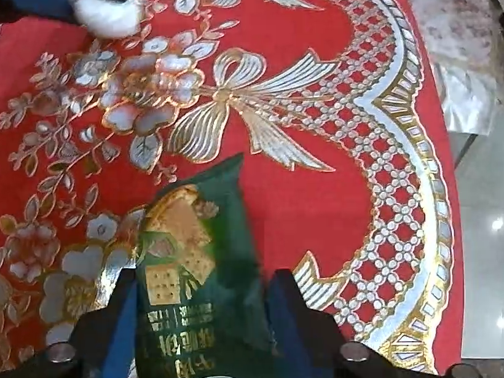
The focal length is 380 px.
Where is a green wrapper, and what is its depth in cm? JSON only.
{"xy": [207, 359], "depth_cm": 9.5}
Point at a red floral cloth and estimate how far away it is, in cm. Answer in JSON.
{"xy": [279, 46], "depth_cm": 17.7}
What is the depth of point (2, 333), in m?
0.134
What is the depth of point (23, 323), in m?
0.134
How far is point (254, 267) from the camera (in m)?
0.111
